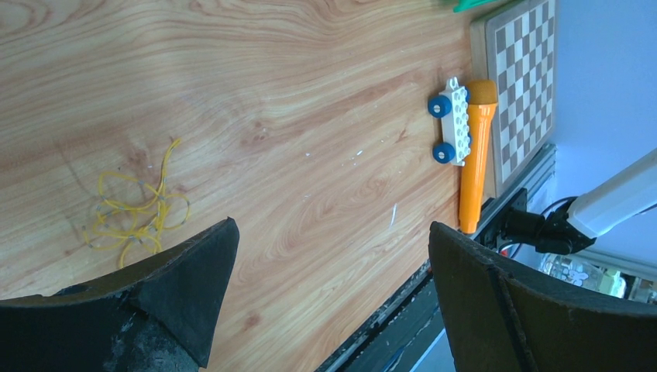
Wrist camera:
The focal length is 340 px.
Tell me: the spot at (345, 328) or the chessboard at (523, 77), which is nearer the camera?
the spot at (345, 328)

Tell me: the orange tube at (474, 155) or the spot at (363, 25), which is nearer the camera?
the spot at (363, 25)

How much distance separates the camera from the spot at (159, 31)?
approx. 21.5 cm

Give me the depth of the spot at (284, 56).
approx. 27.9 cm

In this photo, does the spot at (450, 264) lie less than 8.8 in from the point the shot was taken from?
yep

